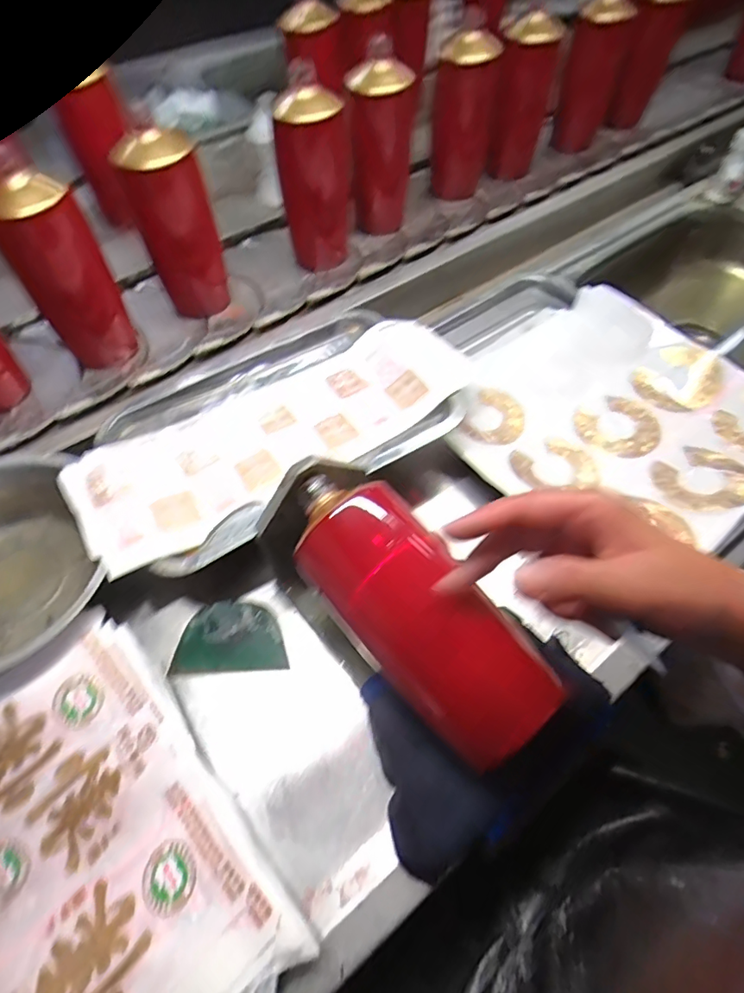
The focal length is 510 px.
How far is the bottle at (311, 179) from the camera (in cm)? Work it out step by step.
Endpoints: (299, 60), (326, 271)
Actual size ≈ 25.4 cm
Apparent size = √((326 − 299)² + (271 − 60)²) = 213 px
Distance = focal length × actual size / apparent size = 510 × 25.4 / 213 = 60.8 cm
